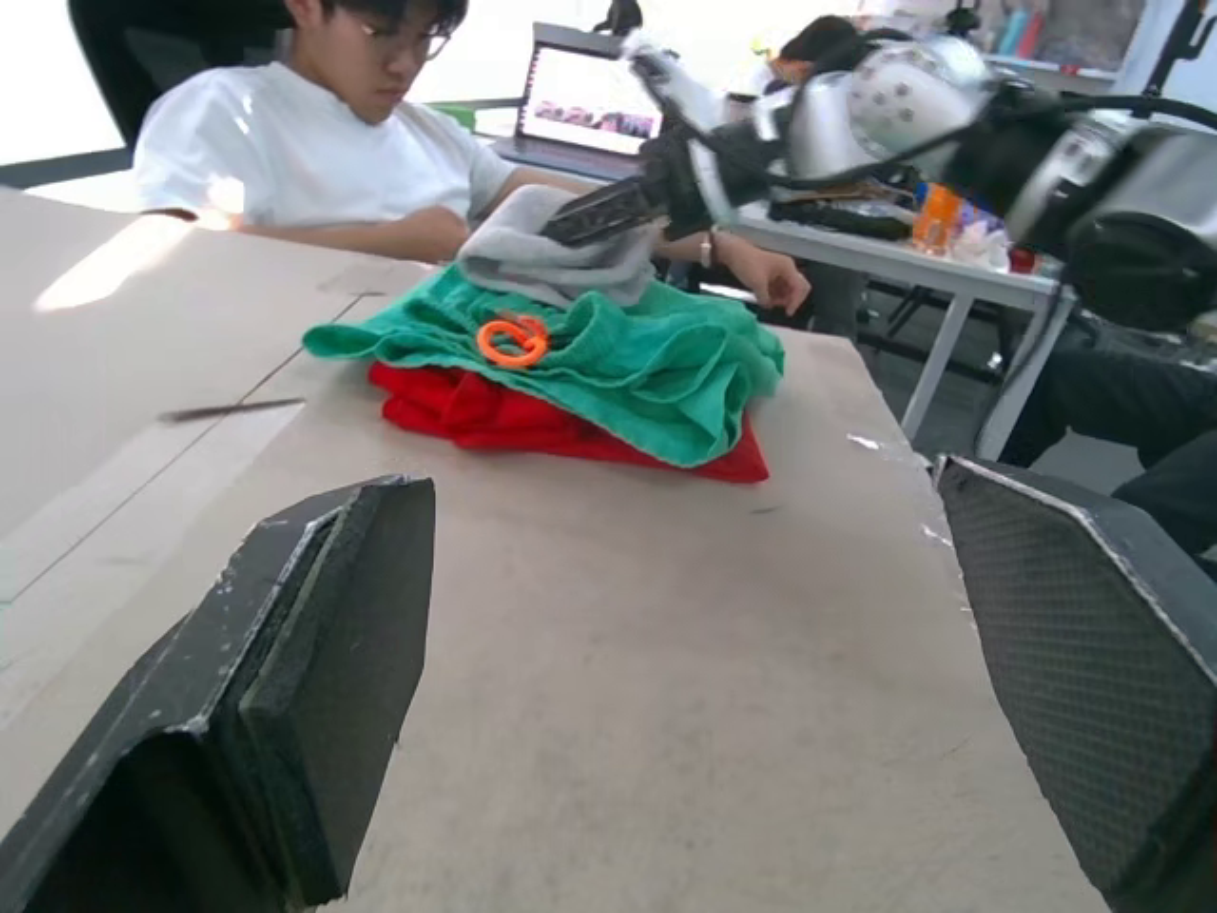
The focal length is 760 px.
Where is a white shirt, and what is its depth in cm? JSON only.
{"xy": [259, 132], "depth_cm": 83.2}
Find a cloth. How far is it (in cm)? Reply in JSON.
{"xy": [504, 257], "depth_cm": 44.4}
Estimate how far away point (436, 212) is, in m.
0.876
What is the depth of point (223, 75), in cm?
82.4
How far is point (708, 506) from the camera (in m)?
0.382
